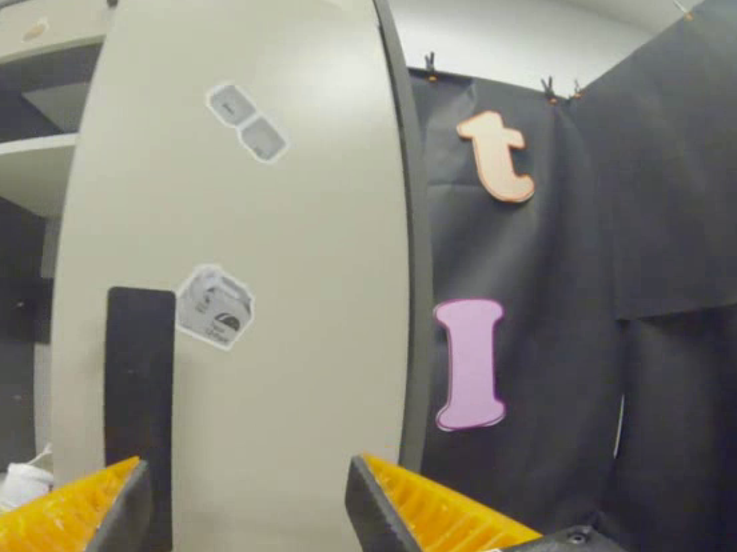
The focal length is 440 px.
Q: What's the z-distance of the spot at <405, 310> from the camera, in inches? A rough figure will do. Answer in JSON.
A: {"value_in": 13}
Q: Work out how far the spot at <236, 255> is from the camera's viewpoint. [inches] A rough figure will do. Answer in JSON.
A: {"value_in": 11}
Q: Estimate depth: the spot at <35, 491>. [inches] A rough figure will do. Answer in JSON.
A: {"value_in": 9}
Q: Based on this photo, what's the distance between the spot at <91, 219> and the spot at <35, 491>, in inches? A rough figure will do. Answer in JSON.
A: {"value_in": 11}
Q: Can you tell how far the spot at <195, 275> is from the camera, in inches? A rough figure will do. Answer in JSON.
A: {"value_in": 11}
Q: Give me the depth of the spot at <91, 219>. [inches] A rough figure will do. Answer in JSON.
A: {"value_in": 9}
